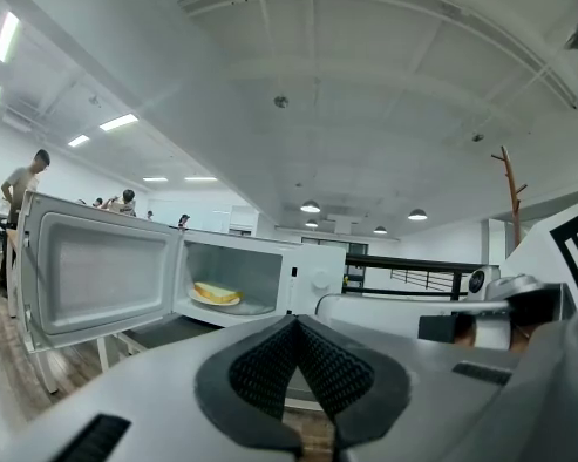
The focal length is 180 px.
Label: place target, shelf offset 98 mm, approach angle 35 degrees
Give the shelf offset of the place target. 98 mm
How far does the camera sit from the point at column 307, row 80? Give it in metres. Number only. 2.18
Estimate the distance from the camera to the white microwave at column 311, row 276. Give it in metres. Number only. 0.37
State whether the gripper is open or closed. The gripper looks closed, with its fingertips together.
I'd like to know which is nearer the camera: the point at column 225, row 277 or the point at column 394, row 211. point at column 225, row 277
What depth would a depth sensor at the camera report for the point at column 204, row 201? Give it in metres. Number only. 5.37
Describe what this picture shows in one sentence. A gripper faces an open white microwave with bread on a plate inside, in a large white room with a few people in the background.
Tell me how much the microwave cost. Can't tell from the photo.
